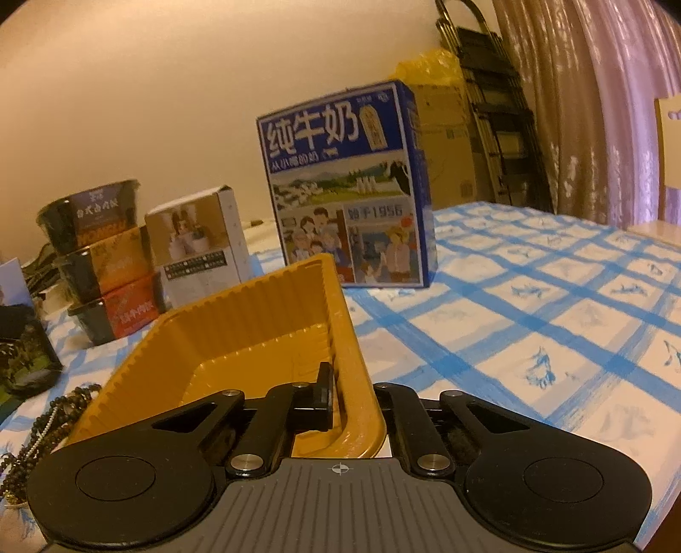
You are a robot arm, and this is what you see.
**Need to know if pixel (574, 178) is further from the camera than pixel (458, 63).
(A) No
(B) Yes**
(B)

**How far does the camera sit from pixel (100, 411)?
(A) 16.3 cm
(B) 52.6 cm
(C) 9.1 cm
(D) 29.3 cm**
(A)

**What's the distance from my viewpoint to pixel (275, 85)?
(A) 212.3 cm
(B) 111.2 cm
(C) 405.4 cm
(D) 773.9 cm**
(B)

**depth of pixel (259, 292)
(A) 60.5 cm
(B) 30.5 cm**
(B)

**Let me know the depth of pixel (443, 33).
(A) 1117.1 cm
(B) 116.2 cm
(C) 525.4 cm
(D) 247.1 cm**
(B)

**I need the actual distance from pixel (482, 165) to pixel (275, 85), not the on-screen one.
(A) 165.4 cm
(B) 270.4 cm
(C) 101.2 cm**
(C)

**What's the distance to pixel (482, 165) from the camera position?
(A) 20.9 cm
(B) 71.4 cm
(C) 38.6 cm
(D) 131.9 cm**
(D)

